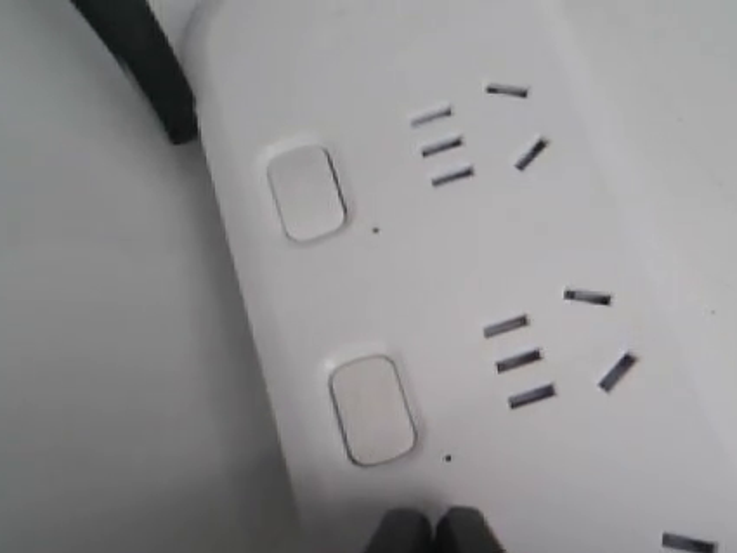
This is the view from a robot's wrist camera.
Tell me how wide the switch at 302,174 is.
0.4 inches

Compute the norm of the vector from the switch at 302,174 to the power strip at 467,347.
1.7 inches

